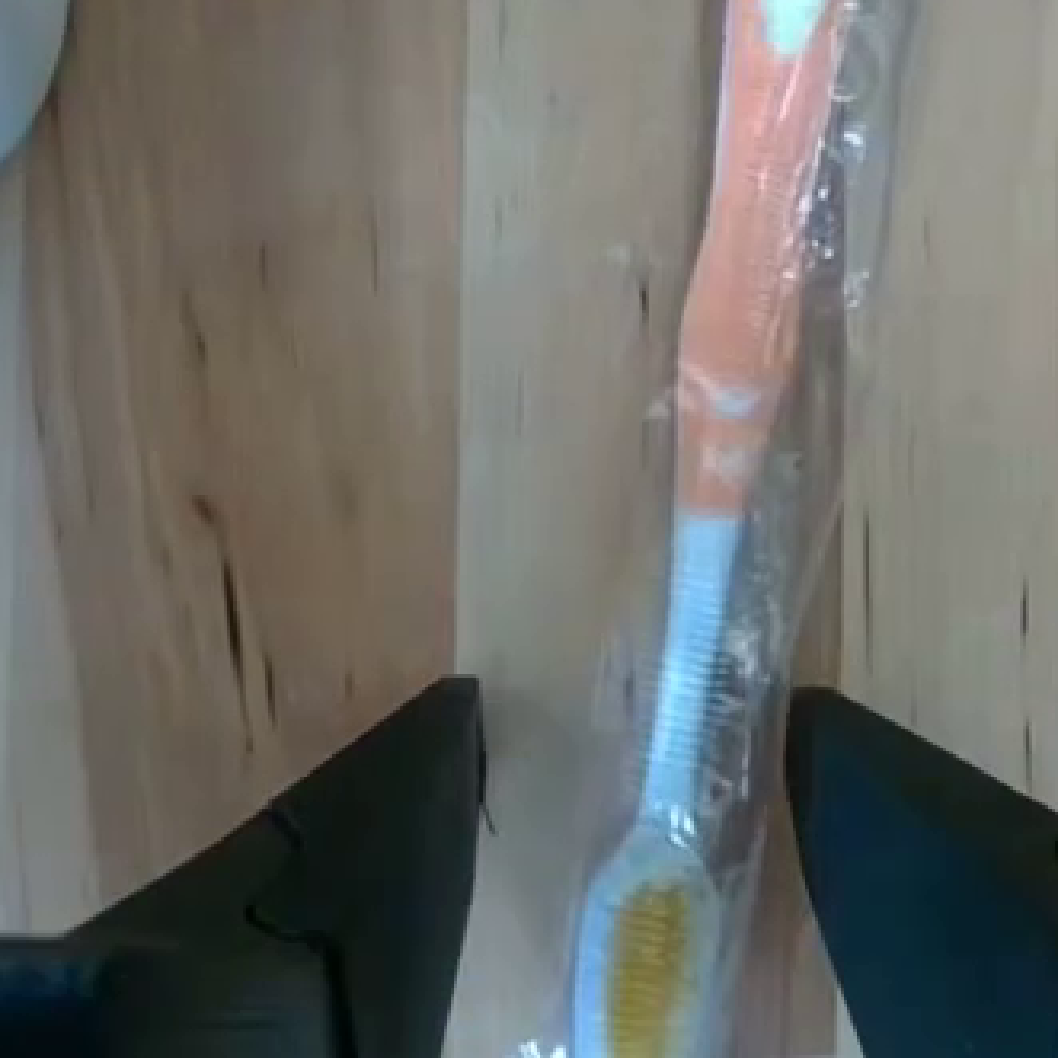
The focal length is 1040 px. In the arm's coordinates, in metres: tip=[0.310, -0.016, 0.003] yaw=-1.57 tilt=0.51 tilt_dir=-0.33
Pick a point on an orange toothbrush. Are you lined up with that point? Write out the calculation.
Orange toothbrush: pixel (714, 560)
Where the gripper would land: (639, 747)
Gap right in the picture ≈ 0.007 m
Gap up in the picture ≈ 0.019 m
Picture right, in the arm's axes = (cos(yaw), sin(yaw)) = (cos(-1.57), sin(-1.57)) = (0.001, -1.000)
Picture up, in the arm's axes = (-sin(yaw), cos(yaw)) = (1.000, 0.001)
Move = gap right × picture right + gap up × picture up = 0.007 × (0.001, -1.000) + 0.019 × (1.000, 0.001) = (0.019, -0.007) m
New position = tip + move = (0.310, -0.016) + (0.019, -0.007) = (0.329, -0.023) m
Length of the move = √(0.019² + (-0.007)²) = 0.02025 m
Lined up (within 0.02 m)? 0.02025 ≥ 0.02, so no
